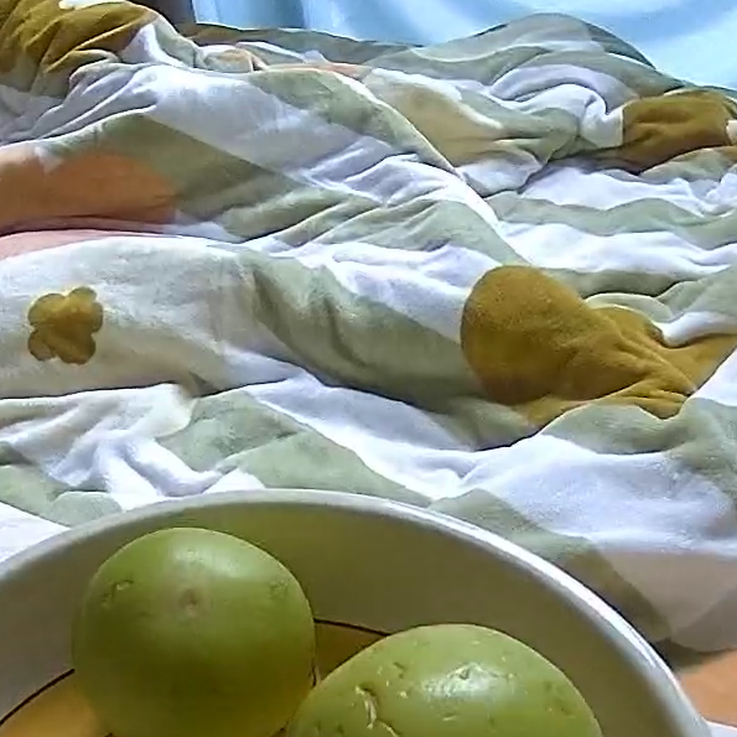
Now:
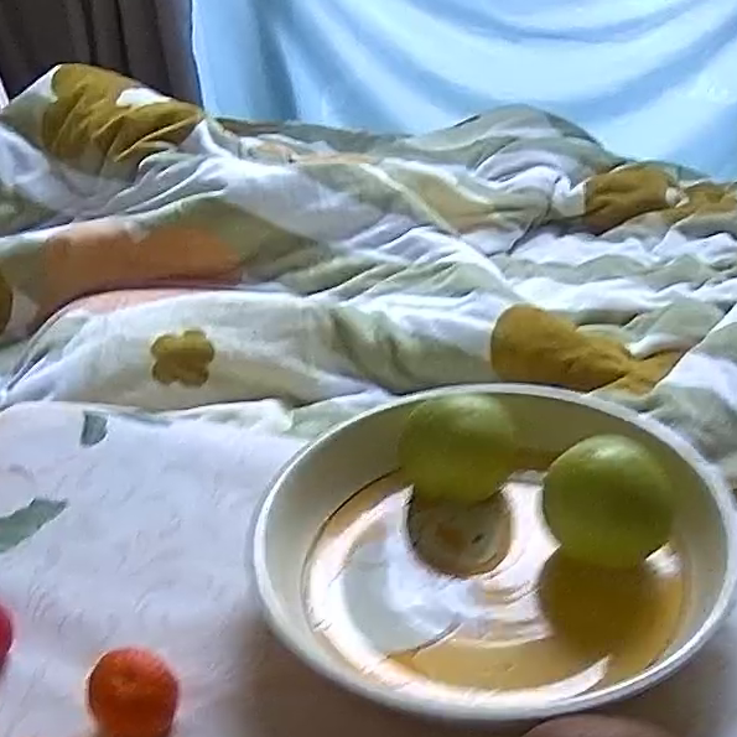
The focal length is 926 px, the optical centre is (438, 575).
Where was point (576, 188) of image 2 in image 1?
[613, 114]
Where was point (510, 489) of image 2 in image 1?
hidden
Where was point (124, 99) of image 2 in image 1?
[68, 1]
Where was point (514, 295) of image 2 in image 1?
[507, 250]
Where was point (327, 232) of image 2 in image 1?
[283, 158]
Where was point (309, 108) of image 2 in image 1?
[317, 14]
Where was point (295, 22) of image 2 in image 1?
out of view
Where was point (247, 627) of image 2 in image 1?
out of view
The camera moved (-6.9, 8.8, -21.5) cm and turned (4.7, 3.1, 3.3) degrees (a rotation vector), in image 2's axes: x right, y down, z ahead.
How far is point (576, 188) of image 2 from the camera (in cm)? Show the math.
Same point in image 1: (613, 114)
Lens distortion: too large to triangulate
Depth by eye ≈ 106.9 cm
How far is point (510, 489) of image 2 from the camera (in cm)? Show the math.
Same point in image 1: hidden, so can't triangulate
Depth by eye ≈ 41.1 cm
